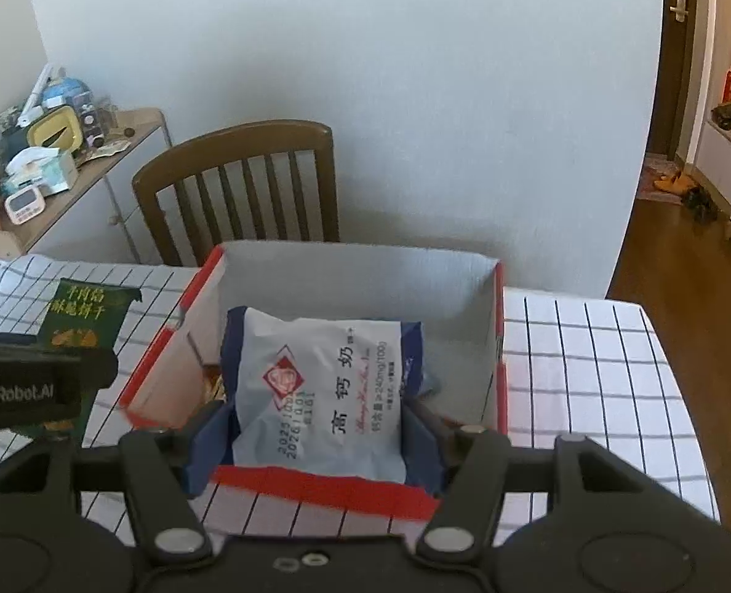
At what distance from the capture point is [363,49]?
0.940m

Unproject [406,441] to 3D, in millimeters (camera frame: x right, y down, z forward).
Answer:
(12, 39, 120)

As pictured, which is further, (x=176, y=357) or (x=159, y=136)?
(x=159, y=136)

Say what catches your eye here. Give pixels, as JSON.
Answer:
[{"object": "green packet", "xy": [87, 314]}]

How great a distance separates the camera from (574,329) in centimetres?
47.4

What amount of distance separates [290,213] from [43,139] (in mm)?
639

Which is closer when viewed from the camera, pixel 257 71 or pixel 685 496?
pixel 685 496

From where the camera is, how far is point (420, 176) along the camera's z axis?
1150 millimetres

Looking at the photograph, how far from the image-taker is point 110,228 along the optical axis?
905 millimetres

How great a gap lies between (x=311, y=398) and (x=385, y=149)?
1060 millimetres

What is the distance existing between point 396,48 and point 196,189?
0.560m

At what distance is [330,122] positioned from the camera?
3.526 ft

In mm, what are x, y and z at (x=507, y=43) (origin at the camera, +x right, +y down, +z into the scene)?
(332, -565, 885)

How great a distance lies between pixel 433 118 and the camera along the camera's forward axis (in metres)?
1.038

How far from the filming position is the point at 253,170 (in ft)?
3.308

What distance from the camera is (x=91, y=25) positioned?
898mm

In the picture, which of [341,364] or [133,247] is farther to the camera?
[133,247]

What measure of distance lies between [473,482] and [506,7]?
1049mm
